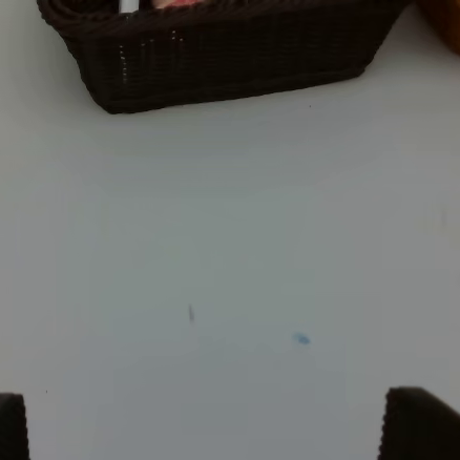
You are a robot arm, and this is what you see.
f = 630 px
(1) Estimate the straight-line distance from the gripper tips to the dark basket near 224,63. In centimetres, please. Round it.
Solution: About 42 centimetres
